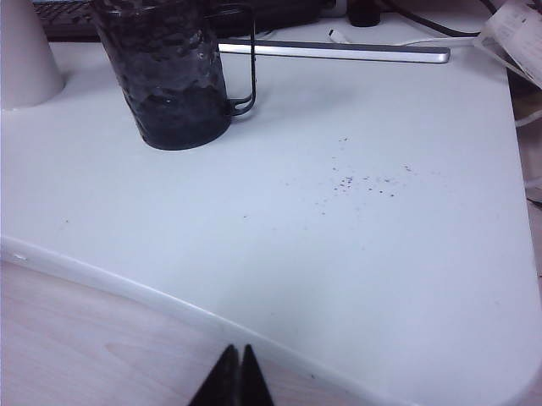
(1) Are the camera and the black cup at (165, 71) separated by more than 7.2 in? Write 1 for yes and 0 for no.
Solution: 1
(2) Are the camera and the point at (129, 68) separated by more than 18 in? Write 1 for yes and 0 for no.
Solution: 0
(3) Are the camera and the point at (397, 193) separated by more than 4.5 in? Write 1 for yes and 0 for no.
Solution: 1
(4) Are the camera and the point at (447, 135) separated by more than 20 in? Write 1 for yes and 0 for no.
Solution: 0
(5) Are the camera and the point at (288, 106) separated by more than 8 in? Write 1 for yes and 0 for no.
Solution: 1
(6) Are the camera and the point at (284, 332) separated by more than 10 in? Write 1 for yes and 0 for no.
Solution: 0
